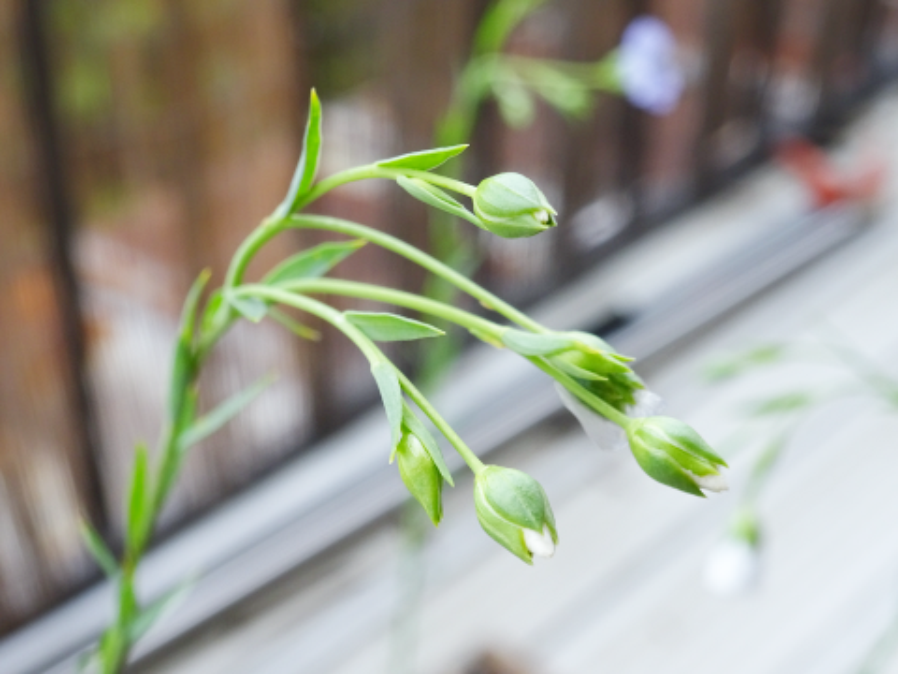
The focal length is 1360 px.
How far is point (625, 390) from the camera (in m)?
0.123
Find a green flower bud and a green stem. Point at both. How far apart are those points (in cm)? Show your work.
Green flower bud: at (676, 455), depth ≈ 11.8 cm
Green stem: at (420, 261), depth ≈ 11.9 cm
Gap in the image plane ≈ 2.8 cm
Depth gap = 11.9 - 11.8 = 0.1 cm
Distance = √(gap in the image plane² + depth gap²) = √(2.8² + 0.1²) = 2.8 cm
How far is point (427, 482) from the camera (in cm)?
11.5
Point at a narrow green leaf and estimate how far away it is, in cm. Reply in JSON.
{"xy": [186, 347], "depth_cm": 13.8}
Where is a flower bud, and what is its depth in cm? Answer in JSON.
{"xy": [420, 474], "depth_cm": 11.5}
